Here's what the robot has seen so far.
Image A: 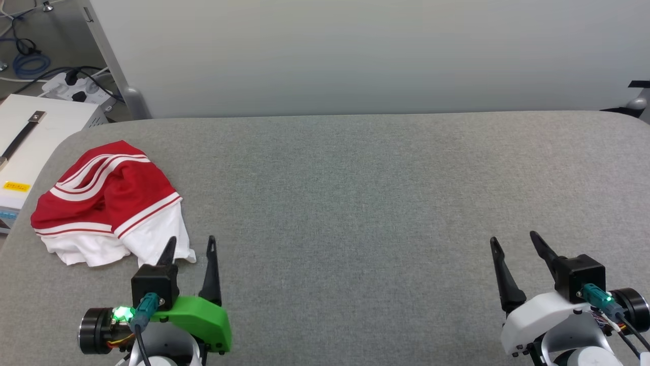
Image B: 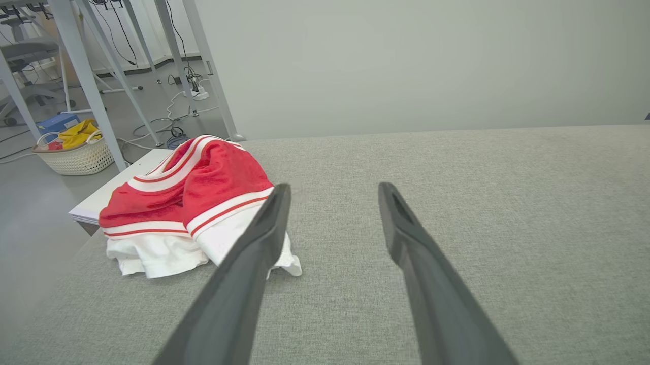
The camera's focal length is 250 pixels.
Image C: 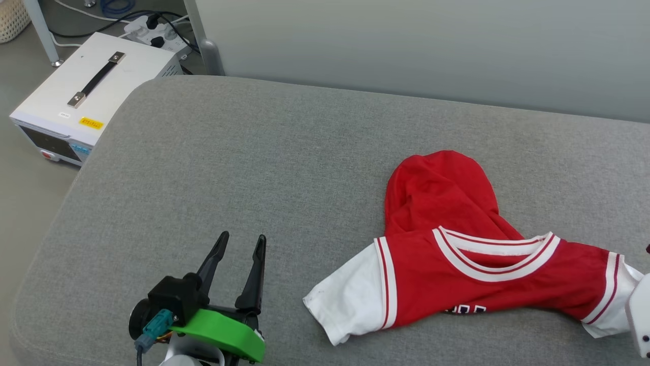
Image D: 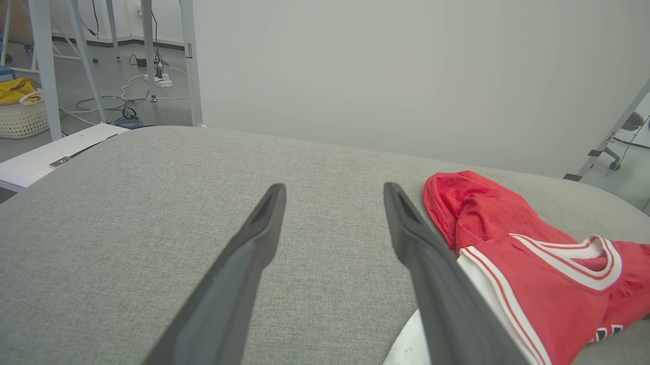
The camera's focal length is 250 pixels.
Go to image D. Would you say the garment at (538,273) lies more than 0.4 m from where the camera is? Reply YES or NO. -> NO.
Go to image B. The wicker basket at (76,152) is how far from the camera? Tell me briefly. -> Maybe 1.025 m.
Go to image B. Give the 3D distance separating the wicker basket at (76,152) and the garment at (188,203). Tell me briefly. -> Close to 1.214 m.
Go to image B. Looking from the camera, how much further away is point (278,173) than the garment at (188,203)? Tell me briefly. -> Roughly 0.119 m farther from the camera.
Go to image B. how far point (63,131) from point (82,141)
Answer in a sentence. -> I get 0.210 m.
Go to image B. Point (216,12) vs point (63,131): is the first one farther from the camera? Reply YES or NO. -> NO.
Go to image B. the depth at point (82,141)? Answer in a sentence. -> I'd estimate 1.085 m.
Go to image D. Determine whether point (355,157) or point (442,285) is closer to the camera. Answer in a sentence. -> Point (442,285) sits closer.
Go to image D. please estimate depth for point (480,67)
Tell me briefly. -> Roughly 0.602 m from the viewpoint.
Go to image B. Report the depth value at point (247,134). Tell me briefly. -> About 0.753 m.
